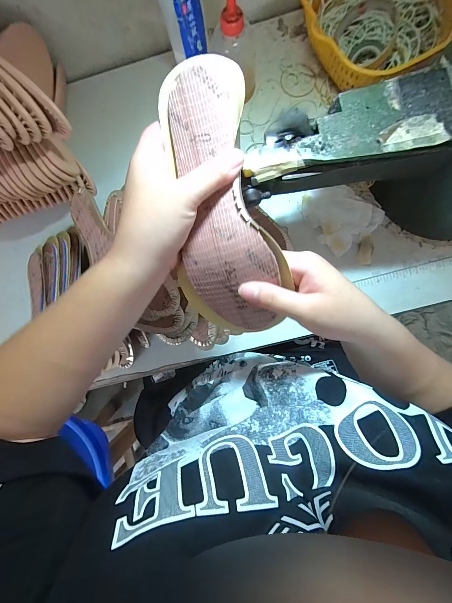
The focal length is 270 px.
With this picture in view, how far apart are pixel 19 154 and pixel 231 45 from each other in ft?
1.015

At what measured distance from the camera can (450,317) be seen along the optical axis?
1106 millimetres

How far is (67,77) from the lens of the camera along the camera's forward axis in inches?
17.96

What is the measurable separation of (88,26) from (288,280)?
48.3 cm

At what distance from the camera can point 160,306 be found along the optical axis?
0.320m

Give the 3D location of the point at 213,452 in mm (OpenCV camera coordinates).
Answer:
(-10, 116, 210)

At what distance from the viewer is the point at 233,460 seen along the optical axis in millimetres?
203

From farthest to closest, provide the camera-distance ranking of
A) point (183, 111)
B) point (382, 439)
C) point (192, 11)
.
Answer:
point (192, 11) > point (183, 111) > point (382, 439)

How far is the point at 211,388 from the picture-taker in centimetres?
33.7

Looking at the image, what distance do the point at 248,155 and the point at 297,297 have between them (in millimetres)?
146

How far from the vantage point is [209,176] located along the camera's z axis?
0.679 feet

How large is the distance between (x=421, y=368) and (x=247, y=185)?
0.253 m

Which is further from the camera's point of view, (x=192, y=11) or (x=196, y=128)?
(x=192, y=11)

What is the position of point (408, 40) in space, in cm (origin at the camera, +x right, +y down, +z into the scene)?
(24.8, -35.5, 37.3)

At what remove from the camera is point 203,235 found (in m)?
0.231

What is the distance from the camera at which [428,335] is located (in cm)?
110.6

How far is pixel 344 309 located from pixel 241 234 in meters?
0.105

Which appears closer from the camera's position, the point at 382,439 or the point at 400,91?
the point at 382,439

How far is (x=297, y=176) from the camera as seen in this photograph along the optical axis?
0.274 m

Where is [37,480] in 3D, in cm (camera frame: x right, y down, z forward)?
(-14.9, 14.1, 21.6)

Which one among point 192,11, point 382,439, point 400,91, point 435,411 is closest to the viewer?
point 382,439

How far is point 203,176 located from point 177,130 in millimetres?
53

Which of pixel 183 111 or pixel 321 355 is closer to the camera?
pixel 183 111
